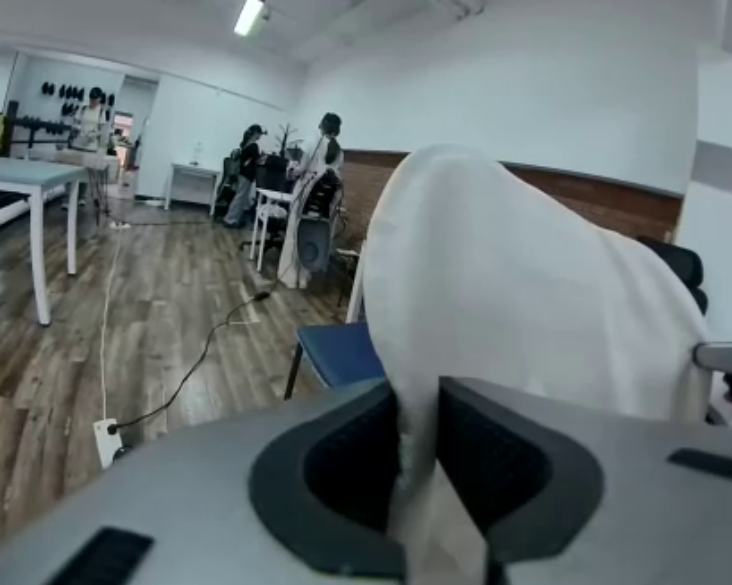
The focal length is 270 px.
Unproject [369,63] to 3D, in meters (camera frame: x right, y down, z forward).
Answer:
(-0.063, -2.701, 2.535)

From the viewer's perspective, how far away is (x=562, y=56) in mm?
972

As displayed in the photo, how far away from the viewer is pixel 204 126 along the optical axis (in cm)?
378.3

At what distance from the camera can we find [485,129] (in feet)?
4.957

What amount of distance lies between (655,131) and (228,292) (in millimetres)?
2955

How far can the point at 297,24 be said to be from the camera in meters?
2.712

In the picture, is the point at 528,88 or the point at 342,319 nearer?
the point at 528,88

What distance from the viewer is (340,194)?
7.200ft

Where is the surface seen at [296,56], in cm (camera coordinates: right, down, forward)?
(-143.4, -407.2, 370.6)

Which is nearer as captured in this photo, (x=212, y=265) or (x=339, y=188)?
(x=339, y=188)

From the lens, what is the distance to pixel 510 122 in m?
1.354

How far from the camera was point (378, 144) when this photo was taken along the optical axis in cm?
245.5

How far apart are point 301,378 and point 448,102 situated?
2.190 m

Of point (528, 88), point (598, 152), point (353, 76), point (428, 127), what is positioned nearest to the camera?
point (598, 152)

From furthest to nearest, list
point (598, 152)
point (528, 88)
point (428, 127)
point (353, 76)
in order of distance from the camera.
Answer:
point (353, 76) → point (428, 127) → point (528, 88) → point (598, 152)

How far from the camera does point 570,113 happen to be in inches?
41.07

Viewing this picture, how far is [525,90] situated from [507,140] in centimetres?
37.1

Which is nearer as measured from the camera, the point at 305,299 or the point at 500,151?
the point at 500,151

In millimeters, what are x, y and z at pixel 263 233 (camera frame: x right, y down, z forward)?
(-974, -532, 2497)

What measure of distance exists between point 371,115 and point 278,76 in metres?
2.911

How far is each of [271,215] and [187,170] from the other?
239.3 centimetres

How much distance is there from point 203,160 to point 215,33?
7.179 feet

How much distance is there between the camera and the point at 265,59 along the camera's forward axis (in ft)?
12.025
